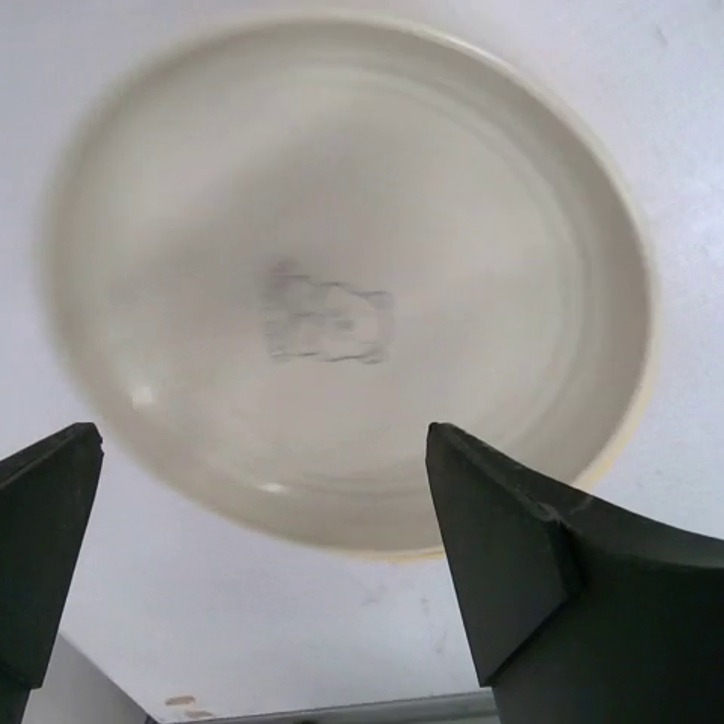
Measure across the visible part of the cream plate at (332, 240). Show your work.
True span: about 23.5 cm
Opposite edges: (48, 240), (651, 326)
Span in the image = sqrt((651 - 48)^2 + (326 - 240)^2) = 609 px
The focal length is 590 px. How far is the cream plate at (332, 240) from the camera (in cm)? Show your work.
Depth = focal length * true span / span in the image = 590 * 23.5 / 609 = 22.8 cm
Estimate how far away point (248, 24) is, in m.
0.192
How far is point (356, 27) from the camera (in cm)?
17.0
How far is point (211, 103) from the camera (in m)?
0.194
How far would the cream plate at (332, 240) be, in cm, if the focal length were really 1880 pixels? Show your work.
Depth = focal length * true span / span in the image = 1880 * 23.5 / 609 = 72.5 cm
